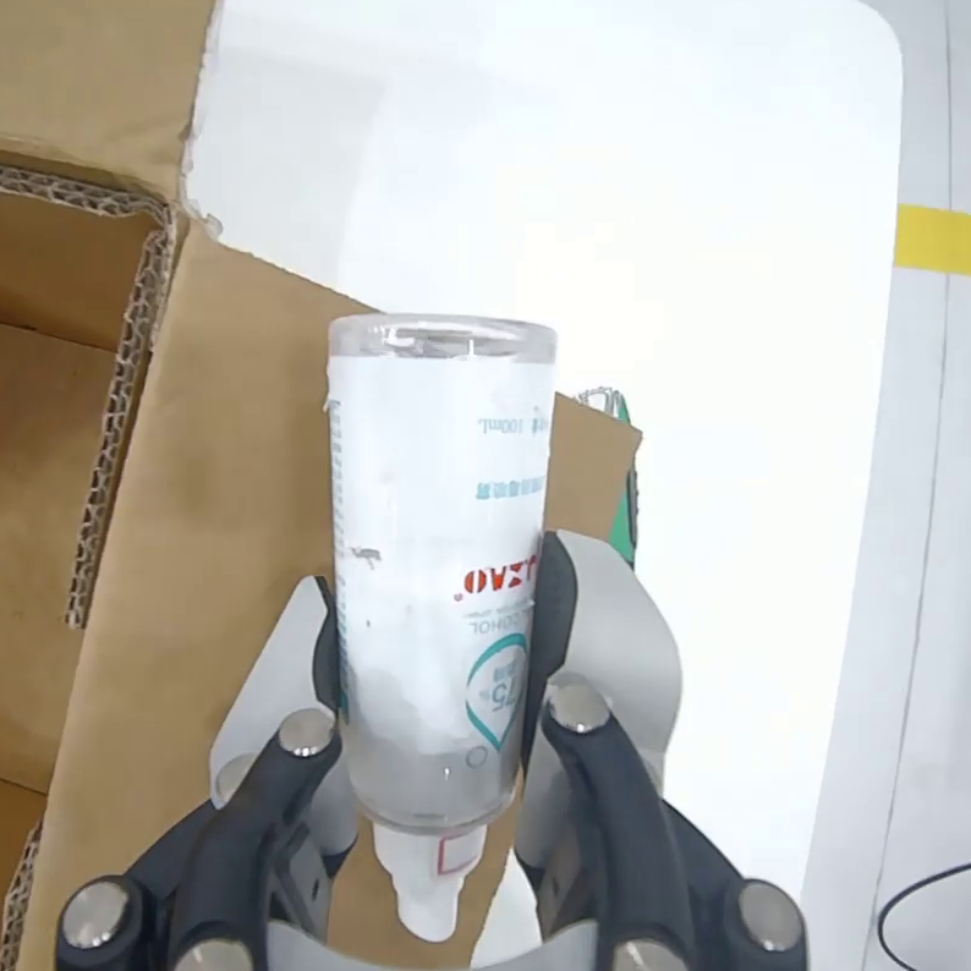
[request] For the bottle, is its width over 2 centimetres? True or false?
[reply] True
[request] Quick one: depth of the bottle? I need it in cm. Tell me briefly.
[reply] About 9.1 centimetres from the camera.
